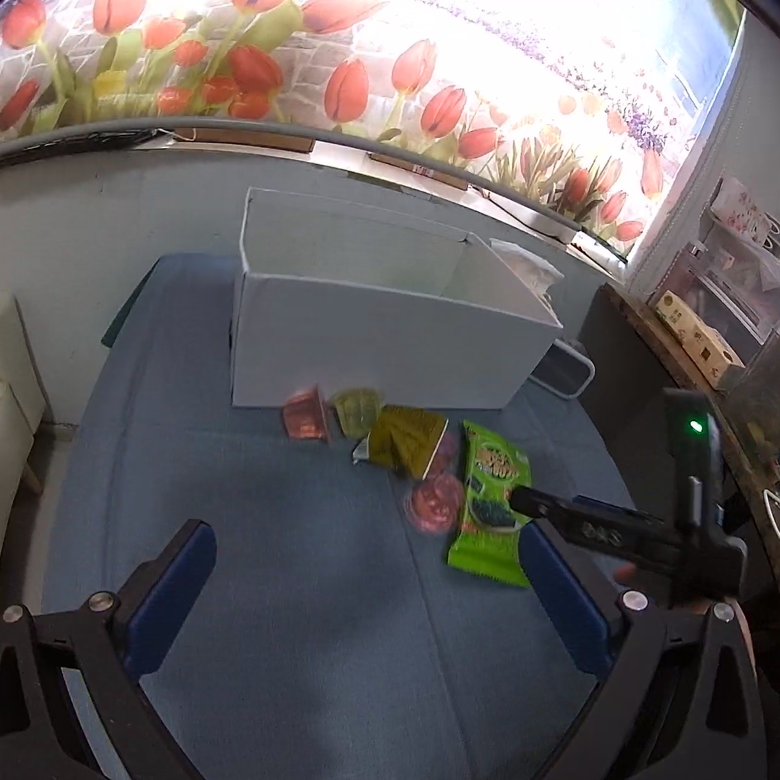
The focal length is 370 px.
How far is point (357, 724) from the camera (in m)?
0.16
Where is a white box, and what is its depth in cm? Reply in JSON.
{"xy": [389, 335], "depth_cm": 26.7}
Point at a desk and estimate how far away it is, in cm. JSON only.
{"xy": [280, 540], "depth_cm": 22.5}
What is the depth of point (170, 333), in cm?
31.3
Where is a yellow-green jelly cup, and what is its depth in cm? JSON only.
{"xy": [356, 410], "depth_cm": 28.9}
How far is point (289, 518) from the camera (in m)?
0.24
